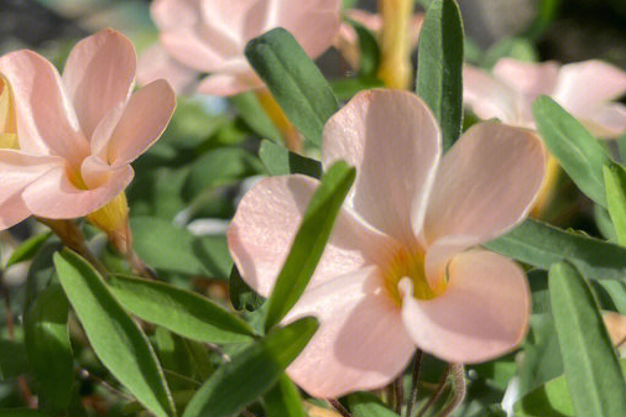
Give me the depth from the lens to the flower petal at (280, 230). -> 16.8 cm
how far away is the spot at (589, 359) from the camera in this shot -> 16.1 cm
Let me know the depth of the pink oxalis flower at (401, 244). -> 17.2 cm
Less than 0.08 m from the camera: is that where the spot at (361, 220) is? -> nope
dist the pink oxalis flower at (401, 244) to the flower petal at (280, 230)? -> 1.4 cm
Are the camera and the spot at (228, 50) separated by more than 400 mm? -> nope
